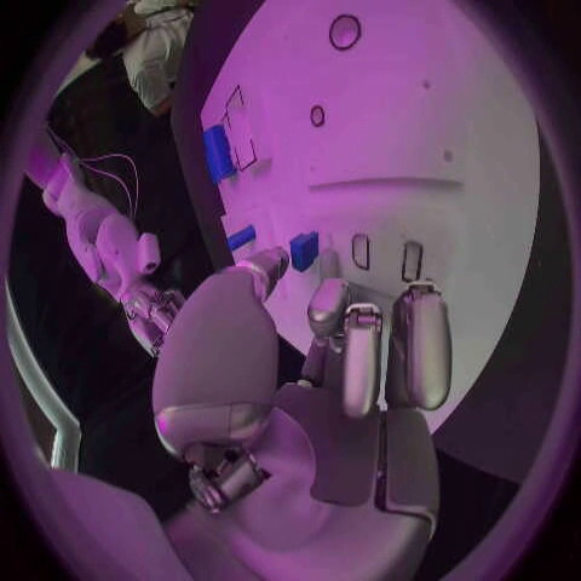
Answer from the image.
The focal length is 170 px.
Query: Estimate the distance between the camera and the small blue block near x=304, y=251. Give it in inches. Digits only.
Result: 5.2
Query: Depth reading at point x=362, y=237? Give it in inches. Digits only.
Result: 4.3
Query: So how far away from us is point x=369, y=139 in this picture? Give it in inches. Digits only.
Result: 2.9
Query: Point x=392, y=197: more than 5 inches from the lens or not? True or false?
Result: False
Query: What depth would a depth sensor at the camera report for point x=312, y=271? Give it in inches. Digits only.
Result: 6.9
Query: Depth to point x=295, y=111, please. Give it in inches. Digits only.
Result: 3.9
